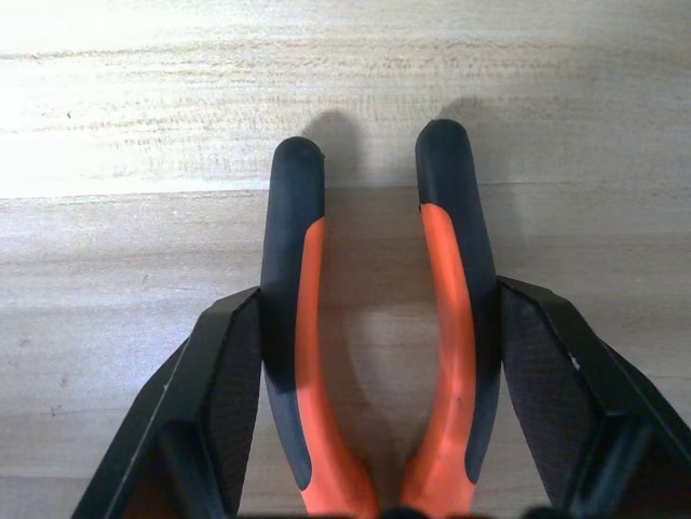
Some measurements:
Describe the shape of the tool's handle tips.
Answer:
Rounded, blunt ends.
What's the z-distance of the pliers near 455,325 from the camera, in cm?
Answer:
8.9
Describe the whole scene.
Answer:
A hand tool with black and orange handles lies on a pale wood-grain surface, with its handles spread apart. Black gripper fingers reach in from the lower left and lower right, on either side of the handles. The tool's head is out of view past the bottom edge.
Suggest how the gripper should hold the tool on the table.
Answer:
Squeeze both handles from their outer sides.
